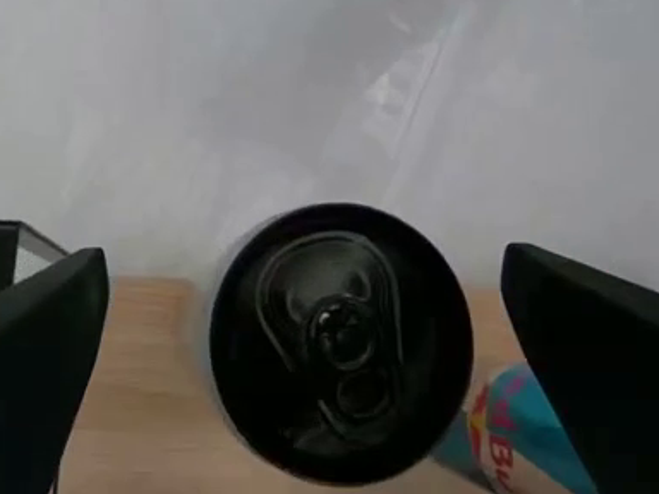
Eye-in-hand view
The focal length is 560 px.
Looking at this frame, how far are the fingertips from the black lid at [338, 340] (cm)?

~1.7 centimeters.

